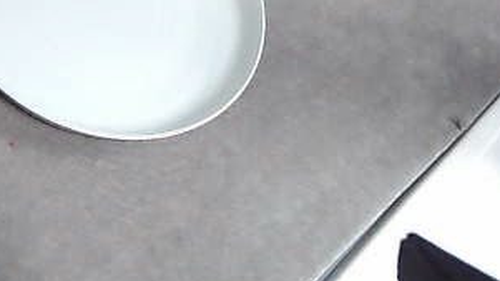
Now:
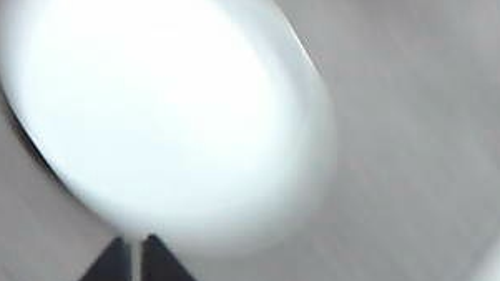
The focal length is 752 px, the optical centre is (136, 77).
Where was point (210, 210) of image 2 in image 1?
[145, 135]
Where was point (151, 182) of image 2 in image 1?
[87, 102]
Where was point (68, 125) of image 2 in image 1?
[3, 37]
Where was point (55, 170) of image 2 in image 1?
out of view
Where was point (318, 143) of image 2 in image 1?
[259, 75]
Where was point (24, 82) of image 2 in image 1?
out of view
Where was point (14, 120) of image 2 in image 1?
out of view
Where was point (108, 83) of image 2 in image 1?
out of view
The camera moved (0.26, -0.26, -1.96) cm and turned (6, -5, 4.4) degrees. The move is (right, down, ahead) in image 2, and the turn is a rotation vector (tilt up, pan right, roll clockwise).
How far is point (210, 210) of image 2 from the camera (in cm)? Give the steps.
Same point in image 1: (145, 135)
Lens distortion: small
With the camera's turn undone = (145, 135) rotated by (-6, 5, -4.4) degrees = (219, 212)
Shift in x = 219 - 210 = 9 px, too small to triangulate
Estimated depth ≈ 41.3 cm
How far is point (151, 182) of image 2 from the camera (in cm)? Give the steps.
Same point in image 1: (87, 102)
Lens distortion: small
With the camera's turn undone = (87, 102) rotated by (-6, 5, -4.4) degrees = (158, 182)
Shift in x = 158 - 151 = 7 px, too small to triangulate
Estimated depth ≈ 41.6 cm
